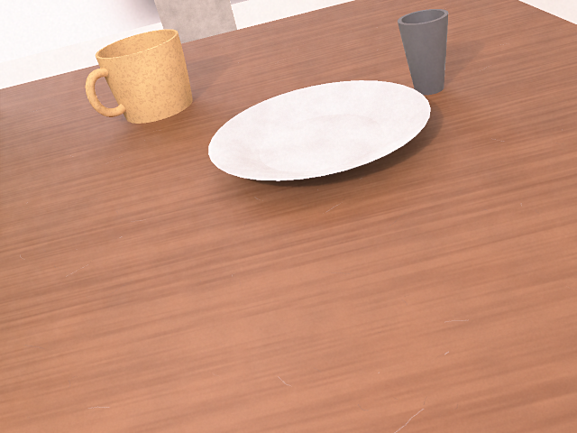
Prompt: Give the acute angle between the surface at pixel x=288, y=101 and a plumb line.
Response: 66°

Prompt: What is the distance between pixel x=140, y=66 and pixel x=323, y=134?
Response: 239 mm

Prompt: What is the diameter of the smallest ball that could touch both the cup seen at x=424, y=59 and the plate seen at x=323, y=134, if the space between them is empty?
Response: 23 mm

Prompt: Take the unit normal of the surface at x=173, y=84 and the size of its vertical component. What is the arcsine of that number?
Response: 6°

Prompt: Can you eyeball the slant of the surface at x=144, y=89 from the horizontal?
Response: 85°

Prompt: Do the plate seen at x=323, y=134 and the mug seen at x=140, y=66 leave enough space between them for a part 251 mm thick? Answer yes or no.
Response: no

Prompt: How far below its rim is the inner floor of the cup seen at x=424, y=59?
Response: 70 mm

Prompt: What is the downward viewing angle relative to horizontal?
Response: 31°

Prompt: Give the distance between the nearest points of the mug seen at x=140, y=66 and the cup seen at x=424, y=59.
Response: 256 mm

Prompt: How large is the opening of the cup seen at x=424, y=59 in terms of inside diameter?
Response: 40 mm

